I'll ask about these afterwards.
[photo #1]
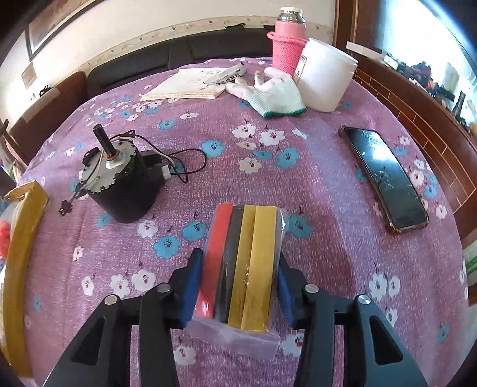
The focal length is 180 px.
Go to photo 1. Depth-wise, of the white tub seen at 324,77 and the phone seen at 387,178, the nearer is the phone.
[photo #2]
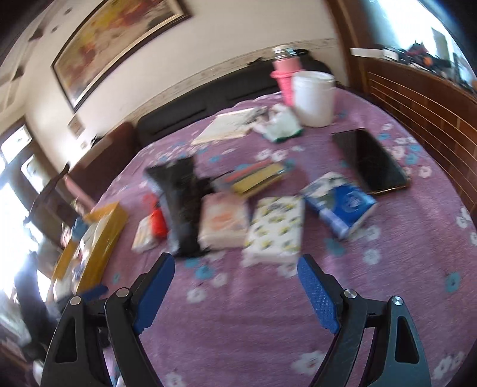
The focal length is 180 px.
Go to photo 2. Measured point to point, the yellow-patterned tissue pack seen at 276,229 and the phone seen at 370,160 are 18 centimeters apart.
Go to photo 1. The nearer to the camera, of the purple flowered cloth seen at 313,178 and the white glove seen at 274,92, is the purple flowered cloth.
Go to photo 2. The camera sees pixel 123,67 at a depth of 122 centimeters.
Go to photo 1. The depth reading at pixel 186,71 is 37 centimeters.
